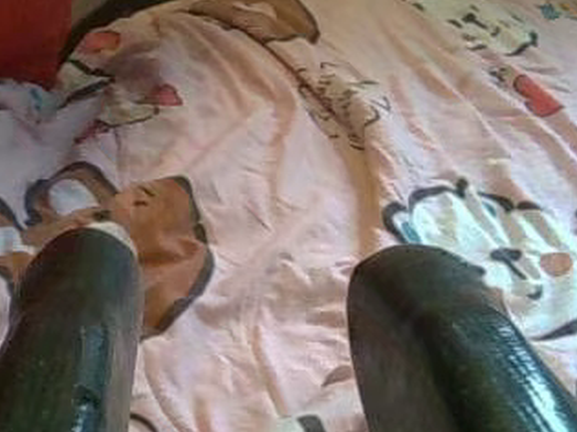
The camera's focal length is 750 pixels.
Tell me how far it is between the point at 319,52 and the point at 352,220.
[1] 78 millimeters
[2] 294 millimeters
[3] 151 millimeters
[2] 294 millimeters
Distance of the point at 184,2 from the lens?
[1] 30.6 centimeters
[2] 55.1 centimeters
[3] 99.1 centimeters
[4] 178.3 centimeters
[3] 99.1 centimeters
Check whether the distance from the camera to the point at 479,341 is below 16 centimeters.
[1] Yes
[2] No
[1] Yes
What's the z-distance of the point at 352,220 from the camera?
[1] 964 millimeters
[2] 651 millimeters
[2] 651 millimeters
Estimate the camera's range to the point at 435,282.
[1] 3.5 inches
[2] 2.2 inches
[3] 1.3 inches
[1] 3.5 inches
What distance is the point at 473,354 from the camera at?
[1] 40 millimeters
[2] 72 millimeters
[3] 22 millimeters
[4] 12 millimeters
[2] 72 millimeters
